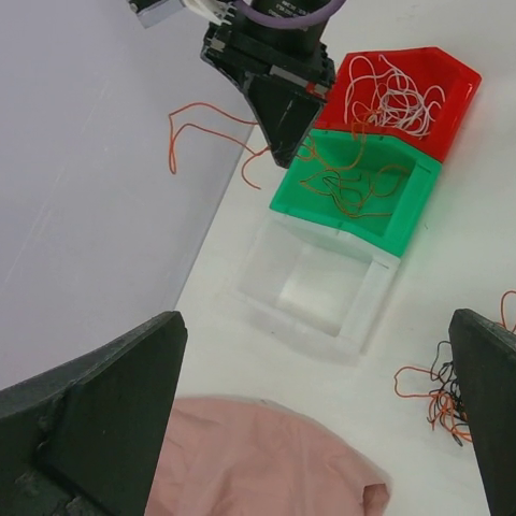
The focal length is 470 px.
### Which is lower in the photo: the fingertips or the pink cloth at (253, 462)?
In the photo, the pink cloth at (253, 462) appears lower than the fingertips.

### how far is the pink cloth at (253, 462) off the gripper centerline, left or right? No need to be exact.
Close to 8 cm to the left.

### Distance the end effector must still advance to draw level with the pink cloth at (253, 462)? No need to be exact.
Close to 8 cm.

